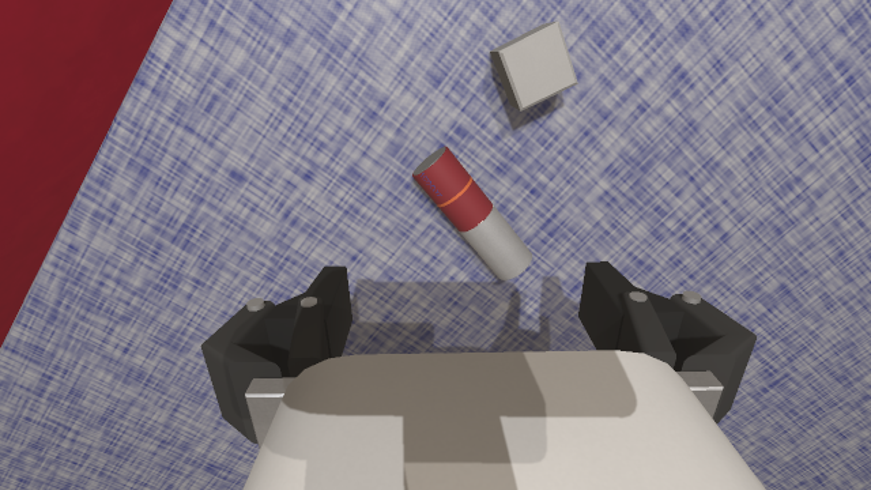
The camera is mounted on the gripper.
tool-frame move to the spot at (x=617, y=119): right by 3.0 in, up by 1.9 in, forward by 3.0 in
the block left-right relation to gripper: right
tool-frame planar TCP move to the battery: right by 0.3 in, up by 0.4 in
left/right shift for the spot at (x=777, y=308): right by 7.5 in
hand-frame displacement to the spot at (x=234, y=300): left by 4.7 in, down by 1.9 in, forward by 2.8 in
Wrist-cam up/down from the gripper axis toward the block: up
